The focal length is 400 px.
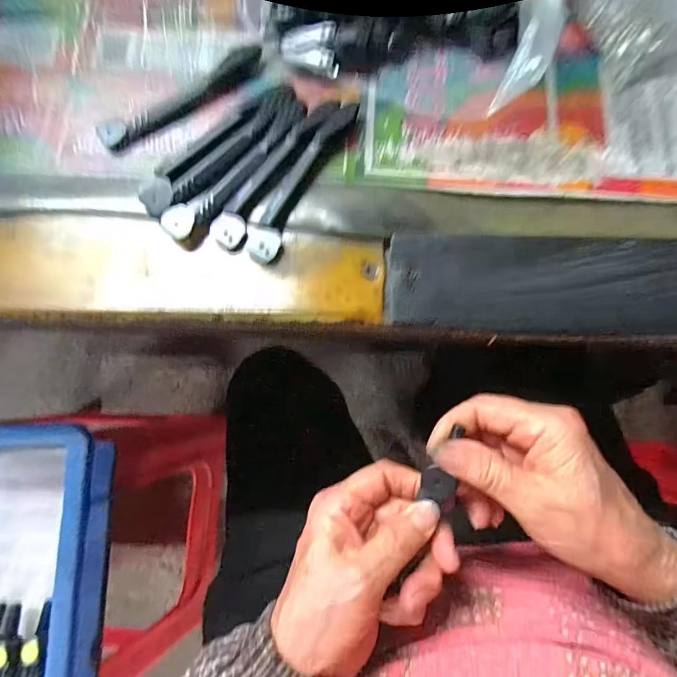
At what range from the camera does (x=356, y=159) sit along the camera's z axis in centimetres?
22.5

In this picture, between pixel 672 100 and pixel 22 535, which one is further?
pixel 22 535

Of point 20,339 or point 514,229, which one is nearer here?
point 514,229

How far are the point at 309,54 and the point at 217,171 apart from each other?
0.090 metres

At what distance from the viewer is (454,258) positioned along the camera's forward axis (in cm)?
20.1

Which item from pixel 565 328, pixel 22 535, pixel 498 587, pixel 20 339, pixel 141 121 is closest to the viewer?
pixel 565 328

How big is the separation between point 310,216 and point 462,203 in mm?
82

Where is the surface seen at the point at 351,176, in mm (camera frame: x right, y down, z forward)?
(7, -89, 221)

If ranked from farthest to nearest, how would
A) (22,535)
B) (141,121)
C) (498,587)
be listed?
(22,535) → (498,587) → (141,121)

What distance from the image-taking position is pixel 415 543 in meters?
0.216

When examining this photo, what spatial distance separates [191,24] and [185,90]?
52 millimetres

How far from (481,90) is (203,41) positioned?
173 mm

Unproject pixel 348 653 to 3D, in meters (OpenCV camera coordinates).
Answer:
(0.005, 0.159, 0.201)

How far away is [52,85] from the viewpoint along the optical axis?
24.3 cm

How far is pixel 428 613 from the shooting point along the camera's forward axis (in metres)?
0.249

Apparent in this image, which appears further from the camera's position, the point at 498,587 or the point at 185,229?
the point at 498,587

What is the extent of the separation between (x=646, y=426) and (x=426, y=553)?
33.09 inches

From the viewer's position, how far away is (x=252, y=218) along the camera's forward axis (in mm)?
213

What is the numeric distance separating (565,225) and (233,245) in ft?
0.582

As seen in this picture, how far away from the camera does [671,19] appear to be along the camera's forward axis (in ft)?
0.765

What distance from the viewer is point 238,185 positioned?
21.4cm

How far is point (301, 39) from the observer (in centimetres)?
23.0

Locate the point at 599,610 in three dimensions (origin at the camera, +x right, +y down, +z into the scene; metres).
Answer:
(0.161, 0.168, 0.247)
